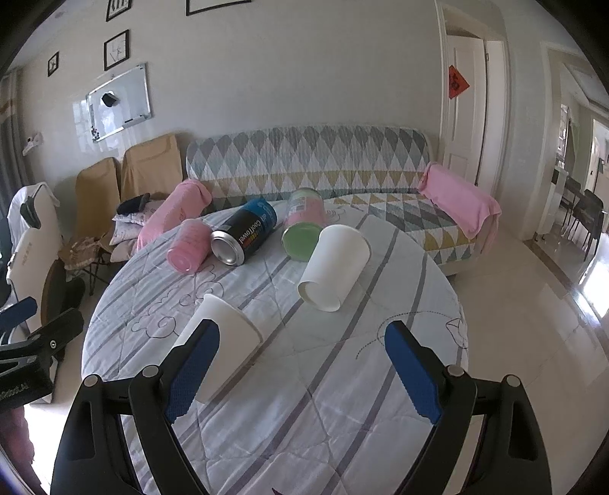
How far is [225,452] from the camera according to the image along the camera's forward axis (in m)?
0.14

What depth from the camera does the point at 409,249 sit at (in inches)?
13.52

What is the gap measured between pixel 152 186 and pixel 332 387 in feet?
5.29

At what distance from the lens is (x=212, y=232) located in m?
0.32

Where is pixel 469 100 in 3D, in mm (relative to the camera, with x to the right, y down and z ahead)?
(1767, -1679, 1524)

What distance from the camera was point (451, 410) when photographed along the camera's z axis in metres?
0.05

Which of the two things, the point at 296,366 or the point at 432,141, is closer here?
the point at 296,366

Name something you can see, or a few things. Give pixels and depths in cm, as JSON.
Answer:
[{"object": "striped quilted table", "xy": [343, 400], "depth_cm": 17.7}]

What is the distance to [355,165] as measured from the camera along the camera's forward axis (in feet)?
4.21

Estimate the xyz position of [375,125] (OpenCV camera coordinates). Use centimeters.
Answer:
(50.0, -90.6, 132.1)

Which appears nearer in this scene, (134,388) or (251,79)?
(134,388)

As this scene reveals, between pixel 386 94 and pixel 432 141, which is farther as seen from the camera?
pixel 432 141

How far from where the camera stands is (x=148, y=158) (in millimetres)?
1201

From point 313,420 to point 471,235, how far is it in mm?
1212

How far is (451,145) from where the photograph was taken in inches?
77.16

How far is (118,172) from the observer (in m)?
1.24

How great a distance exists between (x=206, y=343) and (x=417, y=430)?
0.604 feet

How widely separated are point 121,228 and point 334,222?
4.292ft
